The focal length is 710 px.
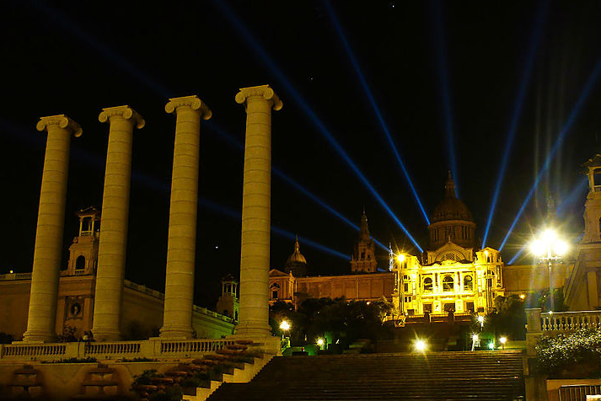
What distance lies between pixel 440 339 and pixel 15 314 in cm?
4543

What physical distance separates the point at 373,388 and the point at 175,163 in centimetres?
2131

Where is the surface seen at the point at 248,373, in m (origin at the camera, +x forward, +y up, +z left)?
(35.14, -8.65, 2.62)

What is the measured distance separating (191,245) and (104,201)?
750cm

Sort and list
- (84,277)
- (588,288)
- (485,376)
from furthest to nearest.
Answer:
(84,277) > (588,288) > (485,376)

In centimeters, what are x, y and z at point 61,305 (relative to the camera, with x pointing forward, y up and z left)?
(7564, -1136, 2592)

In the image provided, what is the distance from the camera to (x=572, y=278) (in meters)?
79.6

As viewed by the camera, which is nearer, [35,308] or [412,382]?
[412,382]

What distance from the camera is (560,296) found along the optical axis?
68187 millimetres

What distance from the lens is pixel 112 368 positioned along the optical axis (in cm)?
3783

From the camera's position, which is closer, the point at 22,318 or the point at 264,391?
the point at 264,391

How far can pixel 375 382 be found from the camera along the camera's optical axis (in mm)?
30820

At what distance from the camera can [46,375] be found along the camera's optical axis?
39551 mm

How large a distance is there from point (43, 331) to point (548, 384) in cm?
3435

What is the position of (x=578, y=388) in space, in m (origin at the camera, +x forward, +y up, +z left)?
(20.52, -5.43, -8.01)

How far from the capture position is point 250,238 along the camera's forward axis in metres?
41.7

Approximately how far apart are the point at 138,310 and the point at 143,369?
1531 inches

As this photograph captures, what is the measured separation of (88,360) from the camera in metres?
40.7

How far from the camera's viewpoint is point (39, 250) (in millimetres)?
46784

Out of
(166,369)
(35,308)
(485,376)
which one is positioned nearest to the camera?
(485,376)

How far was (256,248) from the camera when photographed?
136ft

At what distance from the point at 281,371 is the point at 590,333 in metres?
14.6

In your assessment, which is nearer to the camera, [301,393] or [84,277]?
[301,393]
